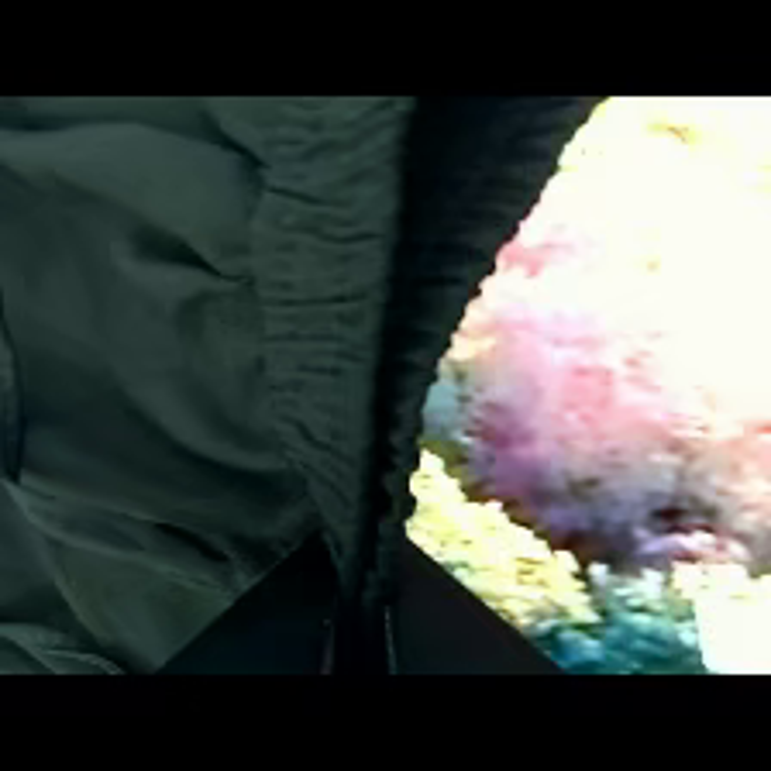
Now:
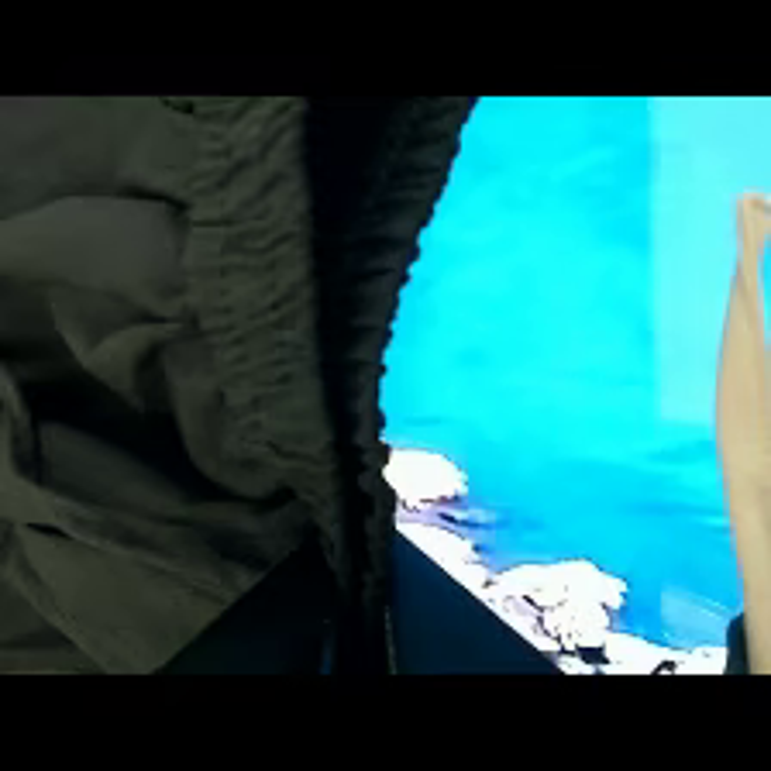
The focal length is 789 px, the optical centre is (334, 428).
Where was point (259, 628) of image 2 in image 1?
on the gripper
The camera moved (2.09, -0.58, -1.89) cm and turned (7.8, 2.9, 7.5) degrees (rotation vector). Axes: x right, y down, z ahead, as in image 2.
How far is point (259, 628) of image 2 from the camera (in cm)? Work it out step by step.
In image 1: it moves with the camera, so can't triangulate
Depth by eye ≈ 11.5 cm
